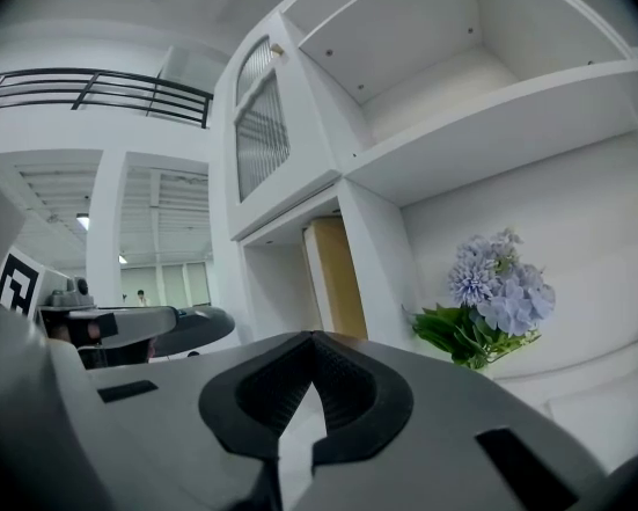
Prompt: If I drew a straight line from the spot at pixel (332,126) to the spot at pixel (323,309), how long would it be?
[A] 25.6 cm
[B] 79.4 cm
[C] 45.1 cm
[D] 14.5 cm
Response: A

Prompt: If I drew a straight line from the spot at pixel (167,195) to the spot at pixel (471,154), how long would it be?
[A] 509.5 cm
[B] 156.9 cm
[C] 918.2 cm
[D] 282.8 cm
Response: D

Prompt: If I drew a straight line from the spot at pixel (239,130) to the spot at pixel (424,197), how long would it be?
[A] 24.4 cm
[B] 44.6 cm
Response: B

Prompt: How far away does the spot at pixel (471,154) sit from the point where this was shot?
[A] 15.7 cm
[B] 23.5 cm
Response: A

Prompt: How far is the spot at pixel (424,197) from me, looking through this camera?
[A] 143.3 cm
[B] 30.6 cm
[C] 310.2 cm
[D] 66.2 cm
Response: B

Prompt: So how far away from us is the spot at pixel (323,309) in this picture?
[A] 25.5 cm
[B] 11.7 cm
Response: A

